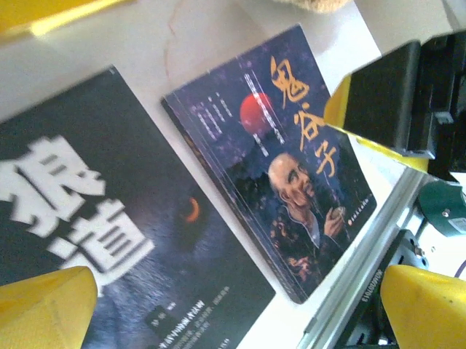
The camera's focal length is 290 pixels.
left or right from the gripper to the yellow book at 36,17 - left
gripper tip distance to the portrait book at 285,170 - 6.8 inches
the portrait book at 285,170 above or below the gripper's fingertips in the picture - above
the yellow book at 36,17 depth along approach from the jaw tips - 5.0 inches
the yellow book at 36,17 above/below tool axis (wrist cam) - up by 3.3 inches
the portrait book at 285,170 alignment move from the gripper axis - right by 1.7 inches; down by 1.4 inches
